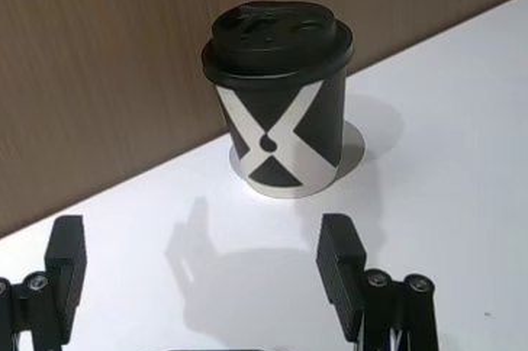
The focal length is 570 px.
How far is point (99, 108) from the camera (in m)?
0.390
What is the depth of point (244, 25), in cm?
33.9
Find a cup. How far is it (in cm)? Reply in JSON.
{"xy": [274, 55], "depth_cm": 30.5}
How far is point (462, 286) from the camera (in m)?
0.277
